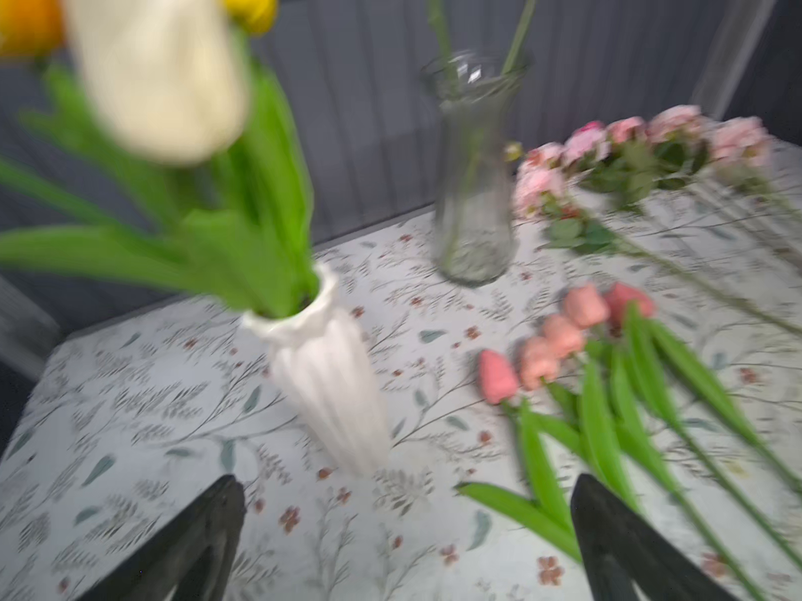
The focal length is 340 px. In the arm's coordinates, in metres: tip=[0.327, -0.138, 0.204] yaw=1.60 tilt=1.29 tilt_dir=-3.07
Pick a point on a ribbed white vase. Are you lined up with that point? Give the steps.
Ribbed white vase: pixel (321, 370)
Where the gripper would land, going straight down: (446, 600)
Offset right in the image ~ -0.053 m
Offset up in the image ~ 0.078 m
Image right, in the arm's axes = (cos(yaw), sin(yaw)) = (cos(1.60), sin(1.60)) = (-0.029, 1.000)
Image up, in the arm's axes = (-sin(yaw), cos(yaw)) = (-1.000, -0.029)
Move = offset right * image right + offset up * image up = -0.053 * (-0.029, 1.000) + 0.078 * (-1.000, -0.029) = (-0.076, -0.055) m
New position = tip + move = (0.327, -0.138) + (-0.076, -0.055) = (0.251, -0.193) m
Distance to move = sqrt((-0.076)**2 + (-0.055)**2) = 0.094 m
Lined up (within 0.02 m)? 0.094 >= 0.02, so no
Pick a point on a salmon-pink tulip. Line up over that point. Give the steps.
Salmon-pink tulip: pixel (498, 378)
Where the gripper would land, going straight down: (446, 600)
Offset right in the image ~ 0.062 m
Offset up in the image ~ 0.138 m
Image right, in the arm's axes = (cos(yaw), sin(yaw)) = (cos(1.60), sin(1.60)) = (-0.029, 1.000)
Image up, in the arm's axes = (-sin(yaw), cos(yaw)) = (-1.000, -0.029)
Move = offset right * image right + offset up * image up = 0.062 * (-0.029, 1.000) + 0.138 * (-1.000, -0.029) = (-0.140, 0.058) m
New position = tip + move = (0.327, -0.138) + (-0.140, 0.058) = (0.187, -0.080) m
Distance to move = sqrt((-0.140)**2 + 0.058**2) = 0.152 m
Lined up before moving (within 0.02 m)? 0.152 >= 0.02, so no
